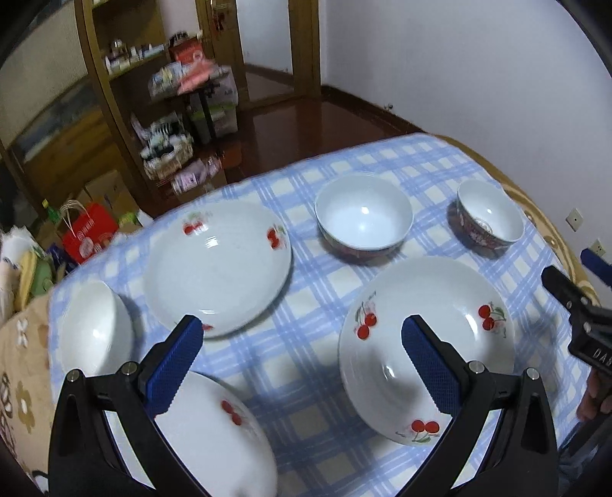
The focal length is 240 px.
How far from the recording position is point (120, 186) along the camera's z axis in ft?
2.661

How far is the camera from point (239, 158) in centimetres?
115.7

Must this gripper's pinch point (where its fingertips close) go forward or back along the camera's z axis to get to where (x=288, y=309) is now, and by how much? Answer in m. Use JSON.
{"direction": "forward", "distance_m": 0.107}

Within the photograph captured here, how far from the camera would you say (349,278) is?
0.809ft

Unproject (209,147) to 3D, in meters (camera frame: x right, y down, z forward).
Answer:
(-0.558, -0.608, 1.239)

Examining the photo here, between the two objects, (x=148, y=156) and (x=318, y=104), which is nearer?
(x=148, y=156)

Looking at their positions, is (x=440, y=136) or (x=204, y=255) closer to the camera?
(x=204, y=255)

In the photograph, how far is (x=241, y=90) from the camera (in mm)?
1462

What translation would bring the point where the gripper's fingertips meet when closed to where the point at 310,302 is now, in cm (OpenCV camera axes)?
(0.8, 2.0, 10.9)

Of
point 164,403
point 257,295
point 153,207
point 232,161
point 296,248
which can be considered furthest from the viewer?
point 232,161

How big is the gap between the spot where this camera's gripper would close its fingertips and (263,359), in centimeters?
10.9

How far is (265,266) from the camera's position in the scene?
0.269m

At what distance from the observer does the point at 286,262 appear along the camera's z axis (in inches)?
9.77

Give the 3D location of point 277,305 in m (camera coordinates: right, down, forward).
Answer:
(-0.027, 0.059, 0.241)

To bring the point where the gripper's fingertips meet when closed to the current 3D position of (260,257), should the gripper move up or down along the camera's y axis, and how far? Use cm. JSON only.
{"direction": "up", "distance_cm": 2.5}

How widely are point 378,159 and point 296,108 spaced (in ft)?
5.314

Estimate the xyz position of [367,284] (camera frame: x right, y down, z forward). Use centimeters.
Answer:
(6.7, 3.7, 24.0)

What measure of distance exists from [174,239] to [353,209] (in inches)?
9.61

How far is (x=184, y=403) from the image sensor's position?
0.590ft

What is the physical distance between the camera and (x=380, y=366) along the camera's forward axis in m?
0.193

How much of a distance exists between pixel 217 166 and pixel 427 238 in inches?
36.69

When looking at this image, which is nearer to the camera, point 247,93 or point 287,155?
point 287,155

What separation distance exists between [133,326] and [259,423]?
0.198 m

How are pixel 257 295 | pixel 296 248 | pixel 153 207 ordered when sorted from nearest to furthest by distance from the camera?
pixel 257 295
pixel 296 248
pixel 153 207

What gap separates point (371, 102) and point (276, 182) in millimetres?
1556

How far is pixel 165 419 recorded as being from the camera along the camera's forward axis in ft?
0.550

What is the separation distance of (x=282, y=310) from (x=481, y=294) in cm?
21.9
